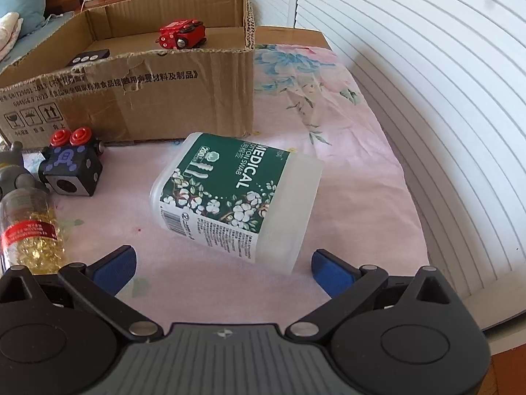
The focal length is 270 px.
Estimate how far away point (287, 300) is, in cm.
13.8
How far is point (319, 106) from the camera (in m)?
0.23
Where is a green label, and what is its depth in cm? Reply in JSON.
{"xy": [226, 178], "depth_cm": 14.0}
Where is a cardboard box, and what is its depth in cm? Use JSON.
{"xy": [145, 93], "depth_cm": 17.7}
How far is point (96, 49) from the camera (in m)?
0.34
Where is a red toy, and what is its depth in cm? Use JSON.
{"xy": [183, 33], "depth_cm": 27.3}
